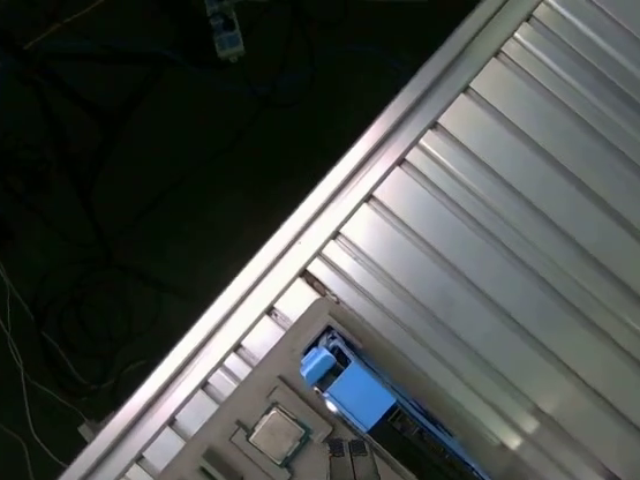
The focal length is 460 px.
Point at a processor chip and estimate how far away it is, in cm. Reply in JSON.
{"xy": [277, 435], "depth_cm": 34.2}
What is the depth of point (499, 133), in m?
0.368
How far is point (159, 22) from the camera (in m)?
1.231
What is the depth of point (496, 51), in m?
0.369
